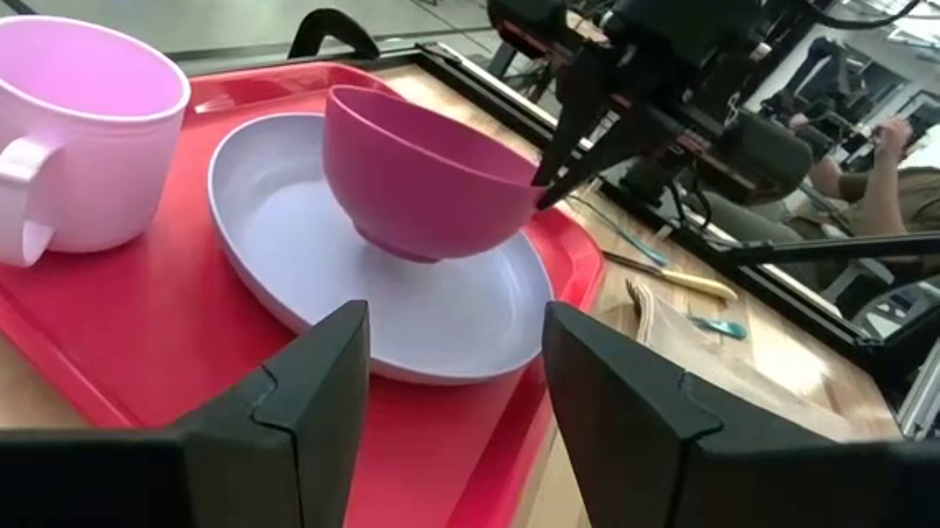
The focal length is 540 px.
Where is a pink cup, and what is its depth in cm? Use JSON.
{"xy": [79, 93], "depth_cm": 28.0}
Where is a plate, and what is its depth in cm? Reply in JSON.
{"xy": [454, 307], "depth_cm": 37.9}
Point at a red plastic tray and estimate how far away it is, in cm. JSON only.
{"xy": [139, 324], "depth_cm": 26.3}
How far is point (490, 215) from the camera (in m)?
0.30
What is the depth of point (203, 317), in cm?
28.4
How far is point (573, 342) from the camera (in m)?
0.09
